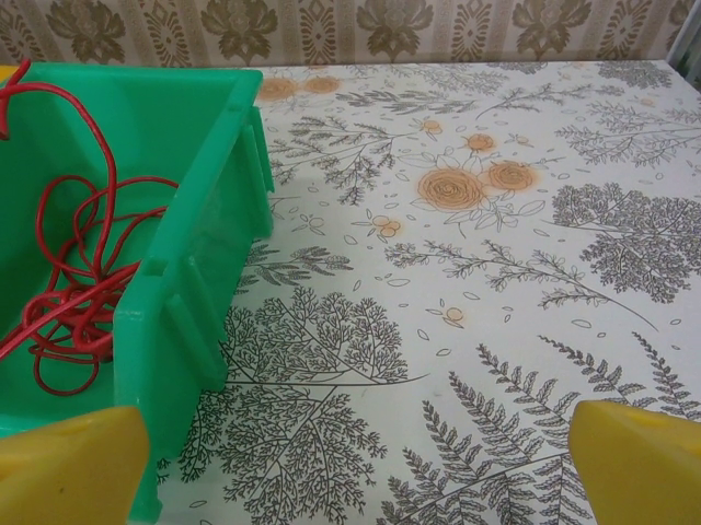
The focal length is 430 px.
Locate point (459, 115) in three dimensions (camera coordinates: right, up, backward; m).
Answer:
(0.079, 0.110, -0.318)

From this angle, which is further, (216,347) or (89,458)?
(216,347)

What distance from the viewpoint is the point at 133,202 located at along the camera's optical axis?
0.828 feet

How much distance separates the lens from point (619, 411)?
0.081 metres

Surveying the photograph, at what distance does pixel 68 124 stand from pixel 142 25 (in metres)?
0.228

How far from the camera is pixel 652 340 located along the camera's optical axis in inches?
7.53

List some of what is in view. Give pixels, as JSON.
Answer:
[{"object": "red cable", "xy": [66, 275]}]

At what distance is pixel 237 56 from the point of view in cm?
41.0

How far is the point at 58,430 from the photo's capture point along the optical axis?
0.262 ft

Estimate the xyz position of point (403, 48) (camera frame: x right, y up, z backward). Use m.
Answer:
(0.048, 0.204, -0.405)

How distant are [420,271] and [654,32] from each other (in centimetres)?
37.2

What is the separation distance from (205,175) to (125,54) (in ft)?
1.151

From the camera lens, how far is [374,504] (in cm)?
15.1

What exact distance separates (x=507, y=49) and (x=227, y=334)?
0.376 meters

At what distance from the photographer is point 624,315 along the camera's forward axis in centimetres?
20.0

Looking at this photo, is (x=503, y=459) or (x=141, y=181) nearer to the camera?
(x=503, y=459)

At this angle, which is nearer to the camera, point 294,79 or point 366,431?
point 366,431

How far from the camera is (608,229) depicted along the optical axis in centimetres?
23.8
